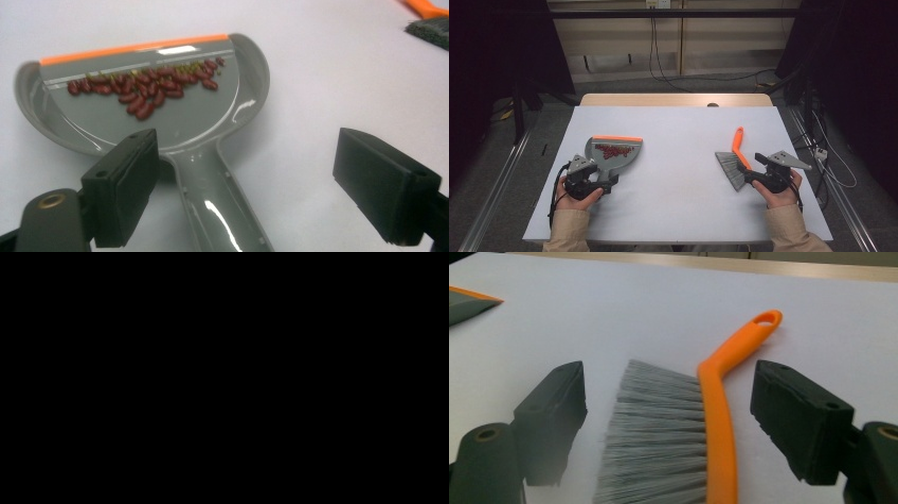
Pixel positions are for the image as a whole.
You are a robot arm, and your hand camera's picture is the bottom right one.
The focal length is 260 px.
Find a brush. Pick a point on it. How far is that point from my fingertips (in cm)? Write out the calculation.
Where the fingertips would meet: pixel (665, 376), depth: about 11.2 cm
Brush: pixel (679, 433), depth: about 17.2 cm
Forward = object depth - fingertip depth = 17.2 - 11.2 = 6.0 cm
Right of the fingertips: about 1.4 cm
Down from the fingertips: about 4.2 cm
Distance = sqrt(forward^2 + right^2 + down^2) = sqrt(6.0^2 + 1.4^2 + 4.2^2) = 7.5 cm
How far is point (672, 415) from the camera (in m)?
0.184
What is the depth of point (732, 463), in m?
0.148
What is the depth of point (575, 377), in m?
0.087
